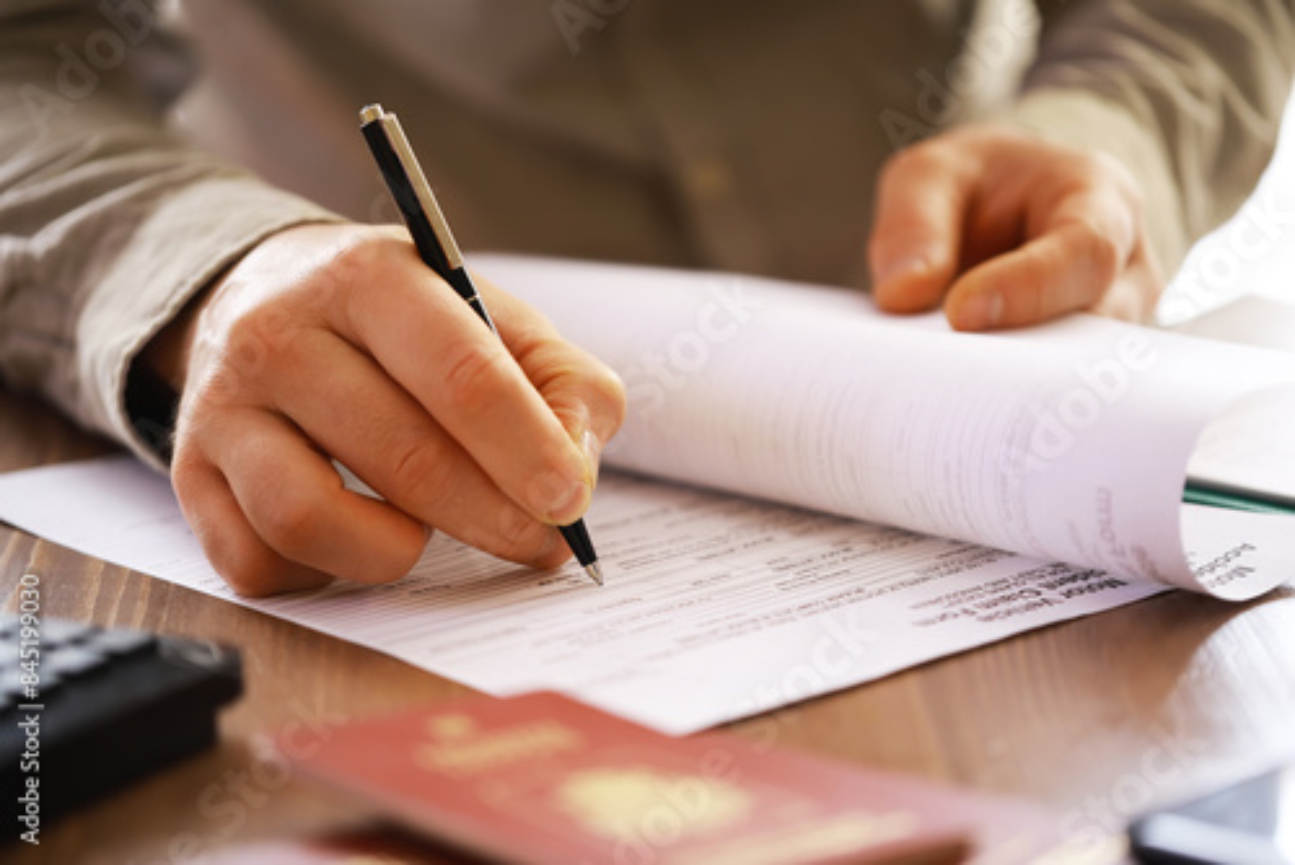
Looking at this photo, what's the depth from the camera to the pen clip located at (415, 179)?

Around 51.5cm

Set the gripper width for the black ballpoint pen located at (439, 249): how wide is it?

Around 0.8cm

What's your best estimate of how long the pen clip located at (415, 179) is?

Around 4.3cm

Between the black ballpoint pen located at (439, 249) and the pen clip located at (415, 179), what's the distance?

Around 1.8cm

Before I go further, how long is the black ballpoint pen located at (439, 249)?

Around 12.6cm

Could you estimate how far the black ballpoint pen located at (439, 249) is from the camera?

Around 52.2cm

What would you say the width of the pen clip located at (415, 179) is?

Around 0.4cm

